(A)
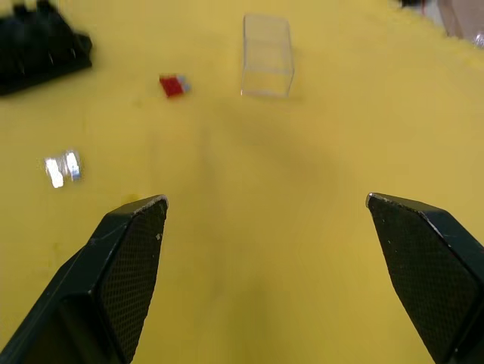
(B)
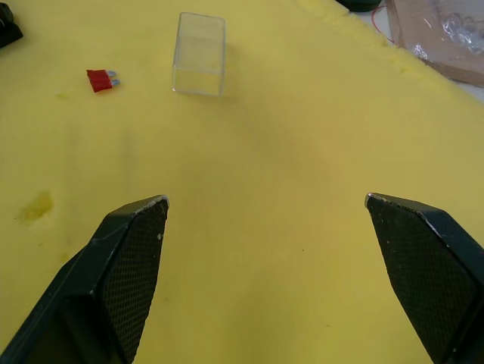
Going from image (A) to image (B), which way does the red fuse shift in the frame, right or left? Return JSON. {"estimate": "left"}
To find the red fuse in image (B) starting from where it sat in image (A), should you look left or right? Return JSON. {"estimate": "left"}
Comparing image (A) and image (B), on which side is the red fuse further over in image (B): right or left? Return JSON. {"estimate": "left"}
